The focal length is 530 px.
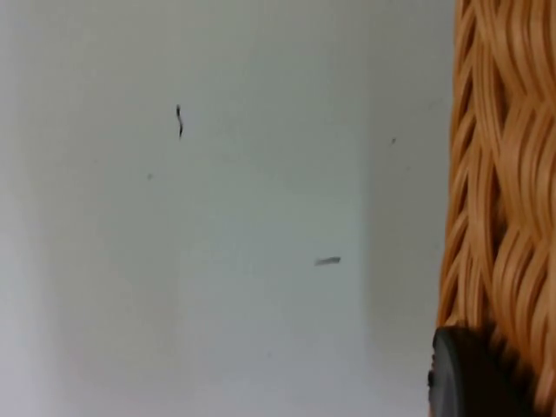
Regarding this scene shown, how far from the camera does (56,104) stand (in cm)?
21.2

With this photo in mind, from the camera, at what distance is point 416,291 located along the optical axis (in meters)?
0.29

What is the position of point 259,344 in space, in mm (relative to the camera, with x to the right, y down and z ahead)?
(-11, 62, 262)

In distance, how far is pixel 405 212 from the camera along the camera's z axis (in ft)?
0.92

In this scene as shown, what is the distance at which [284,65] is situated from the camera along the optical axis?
243mm

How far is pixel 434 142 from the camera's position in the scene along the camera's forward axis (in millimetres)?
282

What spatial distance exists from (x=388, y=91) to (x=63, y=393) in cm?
20.4

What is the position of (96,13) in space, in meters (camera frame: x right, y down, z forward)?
(-0.073, -0.081, 0.212)

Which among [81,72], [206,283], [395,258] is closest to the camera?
[81,72]

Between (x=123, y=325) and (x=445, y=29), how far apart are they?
213 mm

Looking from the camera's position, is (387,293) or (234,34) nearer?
(234,34)

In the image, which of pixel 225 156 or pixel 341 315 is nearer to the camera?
pixel 225 156

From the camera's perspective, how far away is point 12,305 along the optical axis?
217mm

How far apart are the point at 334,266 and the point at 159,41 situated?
134 mm

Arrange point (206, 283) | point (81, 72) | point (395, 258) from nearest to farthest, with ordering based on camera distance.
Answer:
point (81, 72) → point (206, 283) → point (395, 258)

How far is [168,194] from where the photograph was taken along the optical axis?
0.23 m

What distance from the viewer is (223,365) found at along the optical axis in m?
0.26

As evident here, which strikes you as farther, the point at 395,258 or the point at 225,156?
the point at 395,258

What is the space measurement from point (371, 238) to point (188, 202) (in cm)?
9.8

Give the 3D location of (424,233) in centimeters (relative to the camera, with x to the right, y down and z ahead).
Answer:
(7.8, 0.8, 29.0)

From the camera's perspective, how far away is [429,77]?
275 millimetres

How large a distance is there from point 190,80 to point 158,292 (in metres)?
0.09
